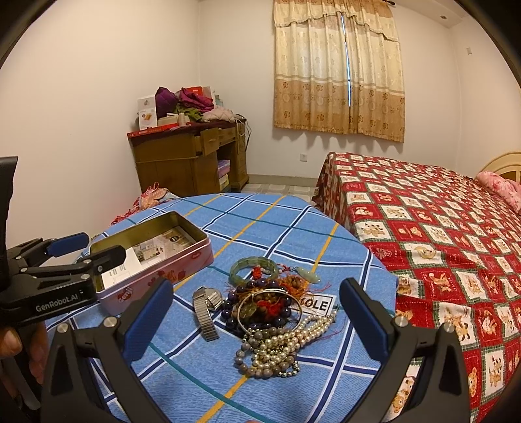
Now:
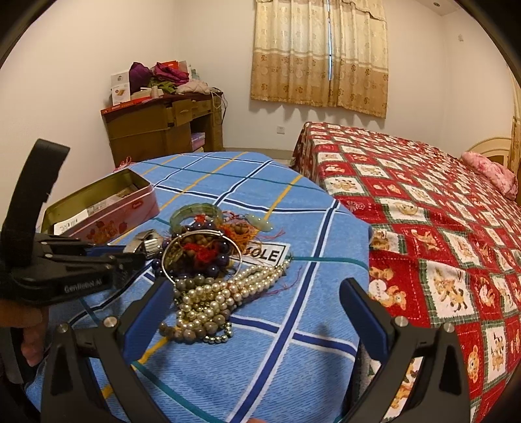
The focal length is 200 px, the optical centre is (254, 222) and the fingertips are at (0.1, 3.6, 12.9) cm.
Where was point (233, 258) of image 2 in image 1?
[292, 309]
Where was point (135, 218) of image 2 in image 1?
[193, 267]
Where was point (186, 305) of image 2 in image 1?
[263, 350]
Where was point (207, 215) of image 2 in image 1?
[262, 267]
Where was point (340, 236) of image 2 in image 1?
[375, 289]
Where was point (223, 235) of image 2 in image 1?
[287, 292]
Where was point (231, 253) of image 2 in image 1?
[291, 305]
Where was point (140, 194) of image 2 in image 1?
[198, 245]
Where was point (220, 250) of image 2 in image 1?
[284, 304]
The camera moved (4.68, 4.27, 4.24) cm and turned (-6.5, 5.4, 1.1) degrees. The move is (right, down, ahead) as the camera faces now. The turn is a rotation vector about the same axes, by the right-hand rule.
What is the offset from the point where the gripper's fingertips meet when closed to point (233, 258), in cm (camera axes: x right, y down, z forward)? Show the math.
Match in image 1: (292, 309)
Lens distortion: too large to triangulate
Estimated depth ≈ 19.8 cm
Right of the camera = (x - centre x) · depth / focal length = (233 - 254) · 19.8 / 200 = -2.1 cm
Down from the camera = (y - centre y) · depth / focal length = (258 - 222) · 19.8 / 200 = 3.6 cm
From the fingertips = (right, down, depth) - fingertips = (-2.1, 3.6, 19.8) - (0.1, 3.6, 12.9) = (-2.2, 0.0, 6.9) cm
If I closed now, would that point be between the fingertips? no
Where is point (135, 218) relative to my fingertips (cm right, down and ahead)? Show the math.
Match in image 1: (193, 267)
Lens distortion: too large to triangulate
Estimated depth ≈ 24.3 cm
Right of the camera ≈ -16.6 cm
Down from the camera ≈ -0.4 cm
From the fingertips = (right, down, depth) - fingertips = (-16.6, -0.4, 24.3) - (0.1, 3.6, 12.9) = (-16.7, -4.0, 11.4) cm
If I closed now, would that point be between the fingertips? no
